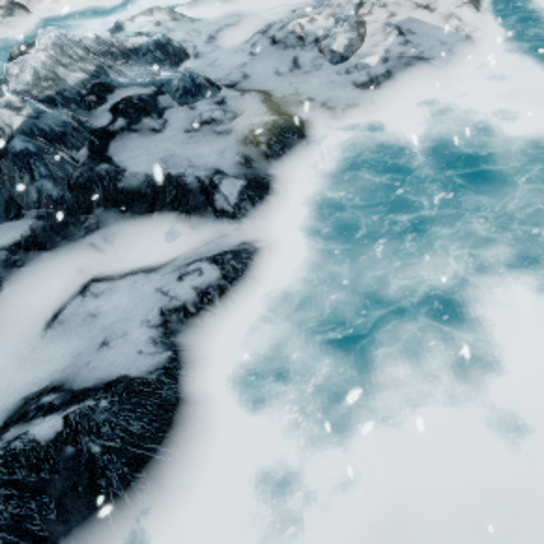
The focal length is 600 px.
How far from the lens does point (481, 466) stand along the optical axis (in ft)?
12.6

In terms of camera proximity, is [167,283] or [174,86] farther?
[174,86]

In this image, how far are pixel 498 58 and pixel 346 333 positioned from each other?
16.4 feet

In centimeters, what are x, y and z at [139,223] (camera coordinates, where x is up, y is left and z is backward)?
(53, 131, -646)

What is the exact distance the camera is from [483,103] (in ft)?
22.8

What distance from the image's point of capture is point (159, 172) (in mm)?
6596

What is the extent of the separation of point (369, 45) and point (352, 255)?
13.3 ft

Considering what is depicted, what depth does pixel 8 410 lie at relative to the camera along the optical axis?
4913mm

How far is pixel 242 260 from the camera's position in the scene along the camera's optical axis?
216 inches

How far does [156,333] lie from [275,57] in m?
5.31

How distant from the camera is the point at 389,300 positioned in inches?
206

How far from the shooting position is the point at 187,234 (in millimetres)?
6179

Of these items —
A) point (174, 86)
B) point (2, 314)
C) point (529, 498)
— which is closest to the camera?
point (529, 498)

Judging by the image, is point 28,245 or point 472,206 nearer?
point 472,206

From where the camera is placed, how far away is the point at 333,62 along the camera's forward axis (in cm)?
812

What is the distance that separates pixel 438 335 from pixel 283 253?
1.72 meters

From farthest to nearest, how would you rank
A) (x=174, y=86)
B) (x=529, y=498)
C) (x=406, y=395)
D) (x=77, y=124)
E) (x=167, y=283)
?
(x=174, y=86)
(x=77, y=124)
(x=167, y=283)
(x=406, y=395)
(x=529, y=498)

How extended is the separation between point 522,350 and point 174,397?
2.62 m

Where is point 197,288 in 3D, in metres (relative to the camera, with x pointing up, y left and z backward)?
(-0.12, 0.59, -5.27)

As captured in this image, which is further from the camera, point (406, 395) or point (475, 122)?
point (475, 122)

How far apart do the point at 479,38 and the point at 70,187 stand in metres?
5.87

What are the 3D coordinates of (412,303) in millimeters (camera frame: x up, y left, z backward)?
(-268, -1240, -5116)

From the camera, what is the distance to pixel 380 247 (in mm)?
5759
